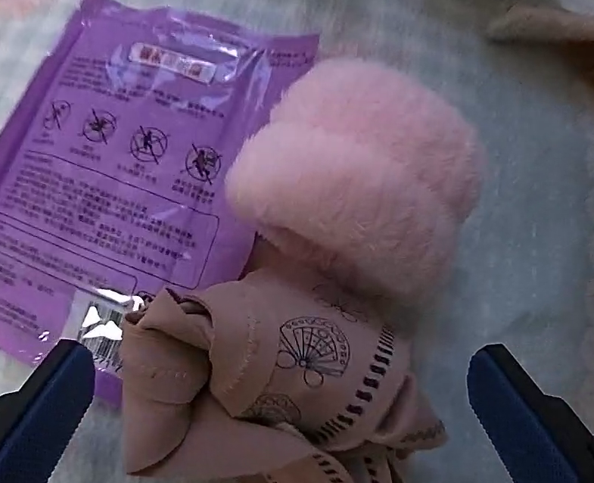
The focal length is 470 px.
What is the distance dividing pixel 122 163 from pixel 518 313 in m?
0.16

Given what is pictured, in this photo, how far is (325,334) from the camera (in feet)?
0.38

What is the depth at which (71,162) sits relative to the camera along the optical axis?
0.518 feet

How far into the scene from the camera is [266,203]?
0.406 ft

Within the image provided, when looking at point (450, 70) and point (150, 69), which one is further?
point (450, 70)

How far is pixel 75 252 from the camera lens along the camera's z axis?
0.15 m

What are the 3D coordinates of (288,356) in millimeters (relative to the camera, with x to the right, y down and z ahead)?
(-2, 28, 111)

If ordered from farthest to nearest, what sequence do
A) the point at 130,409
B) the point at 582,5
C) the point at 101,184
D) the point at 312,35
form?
the point at 582,5 > the point at 312,35 > the point at 101,184 > the point at 130,409

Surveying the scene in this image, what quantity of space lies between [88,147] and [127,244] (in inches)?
1.68

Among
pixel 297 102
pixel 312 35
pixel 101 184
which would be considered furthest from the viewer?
pixel 312 35

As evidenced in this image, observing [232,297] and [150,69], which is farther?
[150,69]

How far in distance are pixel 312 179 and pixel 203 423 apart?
0.226 feet

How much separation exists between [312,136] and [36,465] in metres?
0.10

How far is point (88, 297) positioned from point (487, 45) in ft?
0.69

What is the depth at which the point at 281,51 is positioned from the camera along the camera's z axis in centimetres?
18.7

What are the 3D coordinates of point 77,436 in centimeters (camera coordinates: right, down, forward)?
(-7.4, 6.7, 13.6)

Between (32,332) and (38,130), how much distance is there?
3.08 inches

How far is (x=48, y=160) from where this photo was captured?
157mm

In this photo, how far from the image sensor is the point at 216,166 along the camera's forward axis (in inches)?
6.52

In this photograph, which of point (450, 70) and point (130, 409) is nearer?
point (130, 409)

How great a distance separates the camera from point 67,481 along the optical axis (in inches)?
5.15

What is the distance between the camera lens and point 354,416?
11.0 cm

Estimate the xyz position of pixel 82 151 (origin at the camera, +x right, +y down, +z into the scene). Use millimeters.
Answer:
(-80, -33, 160)
